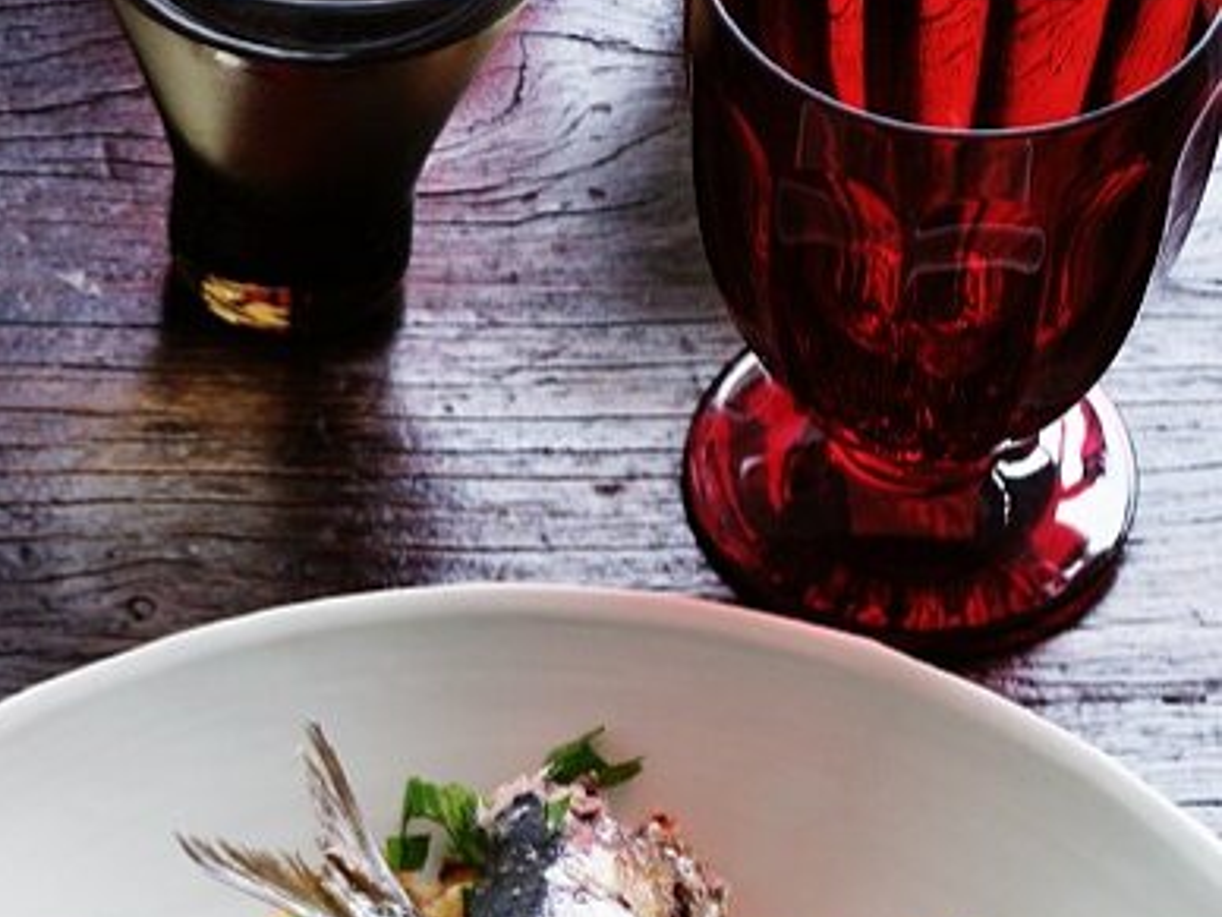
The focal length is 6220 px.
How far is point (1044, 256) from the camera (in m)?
1.04
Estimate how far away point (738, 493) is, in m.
1.12
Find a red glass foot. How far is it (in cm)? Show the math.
Location: (905, 530)
Edge pixels: (681, 493), (1119, 549)
Apparent span = sqrt((1119 - 681)^2 + (549 - 493)^2) = 442 px
Actual span: about 7.9 cm
Depth = focal length * actual span / apparent span = 6220 * 7.9 / 442 = 111.2 cm
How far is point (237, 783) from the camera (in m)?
1.05
